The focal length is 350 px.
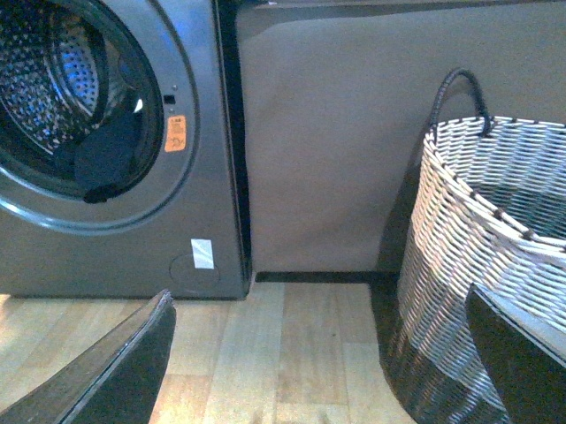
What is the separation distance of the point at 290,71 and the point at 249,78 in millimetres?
68

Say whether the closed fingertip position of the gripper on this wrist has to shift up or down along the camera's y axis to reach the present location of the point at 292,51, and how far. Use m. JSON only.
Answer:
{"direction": "up", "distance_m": 0.270}

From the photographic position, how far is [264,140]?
24.29 inches

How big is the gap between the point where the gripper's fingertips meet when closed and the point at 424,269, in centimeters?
44.0

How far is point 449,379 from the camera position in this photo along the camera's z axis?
50.8 centimetres

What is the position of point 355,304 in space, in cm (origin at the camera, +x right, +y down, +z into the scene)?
(16.4, 20.2, 80.7)

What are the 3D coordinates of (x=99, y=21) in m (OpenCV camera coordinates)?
(-0.280, -0.297, 0.531)

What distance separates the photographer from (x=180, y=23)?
1.674ft

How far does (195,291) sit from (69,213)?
30.1 cm

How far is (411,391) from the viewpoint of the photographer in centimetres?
59.0

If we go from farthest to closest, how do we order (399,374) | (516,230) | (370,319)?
(370,319) → (399,374) → (516,230)

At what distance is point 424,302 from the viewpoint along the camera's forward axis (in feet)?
1.664

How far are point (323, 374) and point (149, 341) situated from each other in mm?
643

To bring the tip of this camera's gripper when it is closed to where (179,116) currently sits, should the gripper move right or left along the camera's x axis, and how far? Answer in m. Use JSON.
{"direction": "left", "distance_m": 0.180}

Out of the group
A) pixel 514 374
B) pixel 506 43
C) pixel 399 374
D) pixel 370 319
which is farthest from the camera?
pixel 370 319

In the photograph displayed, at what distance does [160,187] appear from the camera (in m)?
0.654

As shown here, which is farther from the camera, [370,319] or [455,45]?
[370,319]

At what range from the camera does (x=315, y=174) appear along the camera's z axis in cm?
63.2

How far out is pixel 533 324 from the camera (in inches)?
3.15

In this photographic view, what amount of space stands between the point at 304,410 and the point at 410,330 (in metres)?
0.233

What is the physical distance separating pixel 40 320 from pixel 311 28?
0.802 m

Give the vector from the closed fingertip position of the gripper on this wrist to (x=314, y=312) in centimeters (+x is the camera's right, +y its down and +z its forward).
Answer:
(6.2, 19.2, 68.6)

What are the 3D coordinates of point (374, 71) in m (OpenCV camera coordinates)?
(0.137, -0.218, 0.525)

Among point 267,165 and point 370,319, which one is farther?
point 370,319

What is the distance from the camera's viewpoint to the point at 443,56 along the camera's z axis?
50.3 cm

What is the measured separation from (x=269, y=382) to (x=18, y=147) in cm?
69.7

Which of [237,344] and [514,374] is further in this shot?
[237,344]
